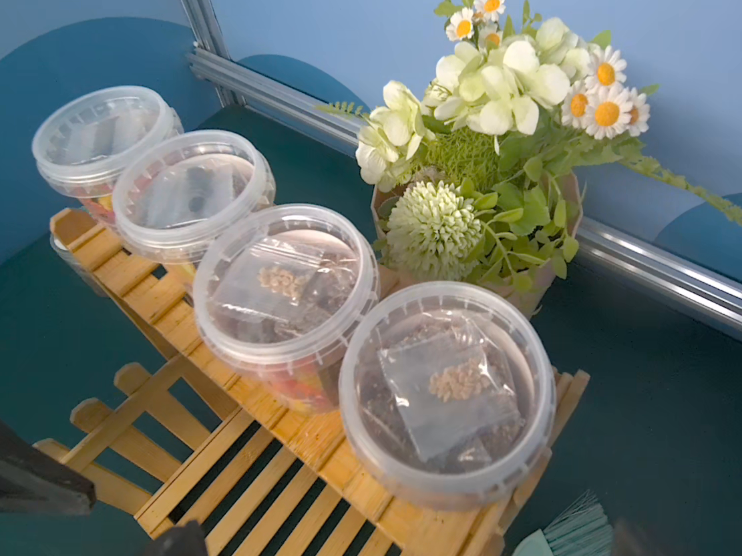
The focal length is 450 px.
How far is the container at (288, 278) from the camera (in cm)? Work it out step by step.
Actual size ~ 7.1 cm
Opposite edges: (252, 376), (317, 207)
Apparent size = sqrt((317 - 252)**2 + (376 - 207)**2) = 181 px
Depth = focal length * actual size / apparent size = 450 * 7.1 / 181 = 17.7 cm
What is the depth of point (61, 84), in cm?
63.2
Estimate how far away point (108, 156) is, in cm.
22.3
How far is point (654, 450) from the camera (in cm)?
46.0
